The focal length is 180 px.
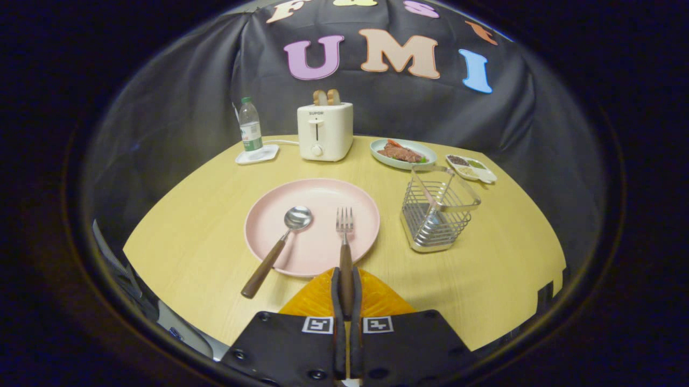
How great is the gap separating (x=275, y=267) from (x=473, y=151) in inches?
37.53

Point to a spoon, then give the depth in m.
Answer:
[277,248], 0.199 m

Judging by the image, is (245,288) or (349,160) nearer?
(245,288)

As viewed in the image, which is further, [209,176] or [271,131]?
[271,131]

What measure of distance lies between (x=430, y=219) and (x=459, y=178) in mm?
88

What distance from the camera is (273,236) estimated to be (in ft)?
0.807

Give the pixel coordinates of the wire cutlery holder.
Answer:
[437,215]

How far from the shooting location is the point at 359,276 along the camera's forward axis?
0.122m

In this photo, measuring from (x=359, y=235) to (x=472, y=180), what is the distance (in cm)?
40.9

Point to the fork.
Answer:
(344, 236)

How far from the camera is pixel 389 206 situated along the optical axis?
0.323 meters

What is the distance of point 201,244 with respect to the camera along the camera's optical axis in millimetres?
221

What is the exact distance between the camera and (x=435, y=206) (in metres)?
0.178

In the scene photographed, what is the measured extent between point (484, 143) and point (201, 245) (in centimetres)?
111.9

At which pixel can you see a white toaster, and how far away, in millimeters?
(325, 131), 393 millimeters

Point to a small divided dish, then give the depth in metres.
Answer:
(471, 168), 0.460 metres

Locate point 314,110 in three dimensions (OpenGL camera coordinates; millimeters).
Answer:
(-78, 244, -361)

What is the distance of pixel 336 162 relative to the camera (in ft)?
1.546

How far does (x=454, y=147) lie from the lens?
2.319 ft

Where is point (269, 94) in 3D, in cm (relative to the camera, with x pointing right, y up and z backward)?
(-40.0, 62.3, -67.6)

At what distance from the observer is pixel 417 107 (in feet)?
2.063

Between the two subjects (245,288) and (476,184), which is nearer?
(245,288)

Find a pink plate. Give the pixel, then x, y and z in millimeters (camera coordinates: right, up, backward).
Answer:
(318, 188), at (-57, 28, -338)
